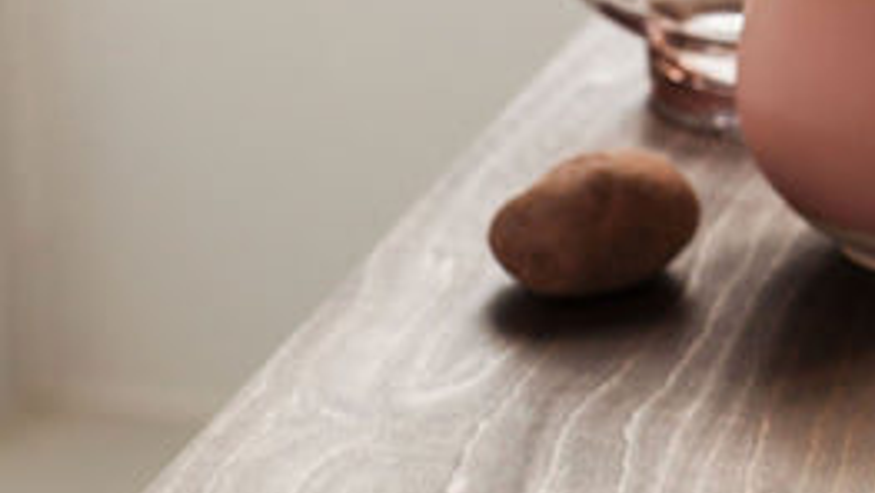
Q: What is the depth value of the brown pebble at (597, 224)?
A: 1.84 metres.
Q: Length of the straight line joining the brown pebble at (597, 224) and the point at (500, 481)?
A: 0.15 metres.
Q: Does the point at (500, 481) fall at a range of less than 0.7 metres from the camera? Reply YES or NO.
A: NO.
